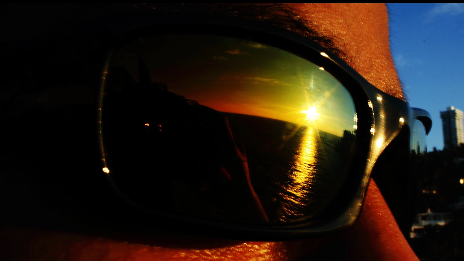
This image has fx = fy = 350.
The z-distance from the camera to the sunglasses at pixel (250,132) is 0.08 m.
